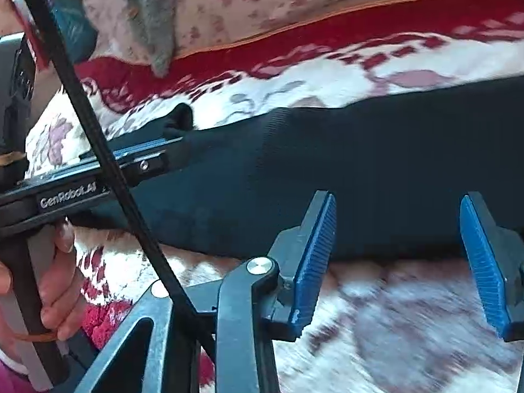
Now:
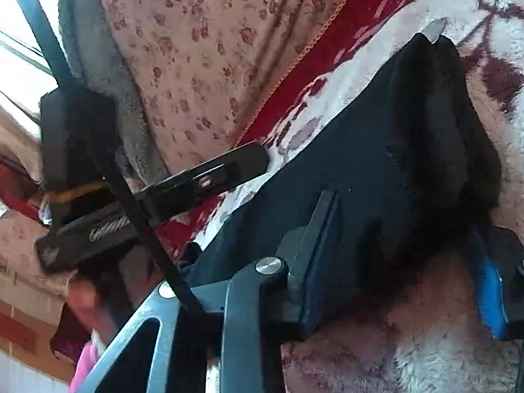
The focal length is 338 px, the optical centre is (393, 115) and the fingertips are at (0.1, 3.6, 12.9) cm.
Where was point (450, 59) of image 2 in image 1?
out of view
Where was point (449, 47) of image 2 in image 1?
out of view
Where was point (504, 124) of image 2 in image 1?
out of view
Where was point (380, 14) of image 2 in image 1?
[520, 23]
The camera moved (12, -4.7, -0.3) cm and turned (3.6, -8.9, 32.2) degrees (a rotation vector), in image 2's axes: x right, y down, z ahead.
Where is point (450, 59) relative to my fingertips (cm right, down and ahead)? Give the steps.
Match in image 1: out of view, so can't triangulate
Estimated depth ≈ 15.9 cm
Right of the camera = (x − centre x) × depth ÷ focal length = (450 − 393) × 15.9 ÷ 338 = 2.7 cm
Down from the camera = (y − centre y) × depth ÷ focal length = (59 − 115) × 15.9 ÷ 338 = -2.6 cm
Offset = (right, down, depth) − fingertips = (2.7, -2.6, 15.9) − (0.1, 3.6, 12.9) = (2.6, -6.2, 3.0) cm
Between the fingers? no
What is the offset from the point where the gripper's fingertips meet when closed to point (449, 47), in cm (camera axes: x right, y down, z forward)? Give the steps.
Match in image 1: out of view, so can't triangulate
Estimated depth ≈ 16.5 cm
Right of the camera = (x − centre x) × depth ÷ focal length = (449 − 393) × 16.5 ÷ 338 = 2.7 cm
Down from the camera = (y − centre y) × depth ÷ focal length = (47 − 115) × 16.5 ÷ 338 = -3.3 cm
Offset = (right, down, depth) − fingertips = (2.7, -3.3, 16.5) − (0.1, 3.6, 12.9) = (2.6, -6.9, 3.6) cm
Between the fingers? no
